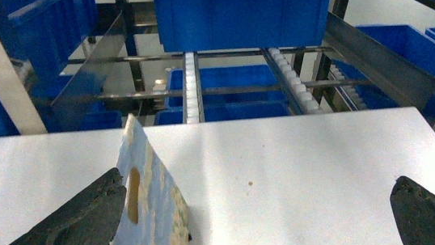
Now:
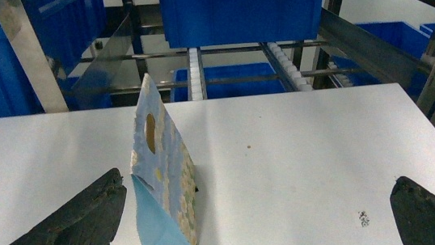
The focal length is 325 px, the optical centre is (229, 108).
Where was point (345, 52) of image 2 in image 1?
[351, 61]
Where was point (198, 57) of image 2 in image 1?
[194, 62]
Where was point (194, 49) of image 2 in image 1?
[190, 54]
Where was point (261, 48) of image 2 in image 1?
[262, 53]
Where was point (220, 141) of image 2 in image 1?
[218, 175]
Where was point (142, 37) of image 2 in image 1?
[136, 36]
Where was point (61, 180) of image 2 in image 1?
[33, 221]
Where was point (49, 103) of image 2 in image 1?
[24, 124]
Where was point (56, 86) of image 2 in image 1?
[31, 106]
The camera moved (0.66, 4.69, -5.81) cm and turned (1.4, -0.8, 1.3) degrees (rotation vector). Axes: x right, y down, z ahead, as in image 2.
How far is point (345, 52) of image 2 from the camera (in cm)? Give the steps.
In image 1: (351, 61)
Lens distortion: small
Without the rotation = (351, 61) rotated by (-1.4, 0.8, -1.3) degrees = (355, 66)
Parallax in y = 66 - 52 = 14 px
Pixels from centre = 66 - 108 = -42 px
Depth = (focal length * move down - pixels from centre * move ahead) / parallax = (325 * 4.69 - (-42) * (-5.81)) / 14 = (1524.25 - 244.02) / 14 = 1280.23 / 14 = 91.4 cm
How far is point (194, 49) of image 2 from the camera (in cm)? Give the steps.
In image 1: (190, 54)
Lens distortion: small
Without the rotation = (190, 54) rotated by (-1.4, 0.8, -1.3) degrees = (194, 63)
Parallax in y = 63 - 49 = 14 px
Pixels from centre = 63 - 108 = -45 px
Depth = (focal length * move down - pixels from centre * move ahead) / parallax = (325 * 4.69 - (-45) * (-5.81)) / 14 = (1524.25 - 261.45) / 14 = 1262.8 / 14 = 90.2 cm
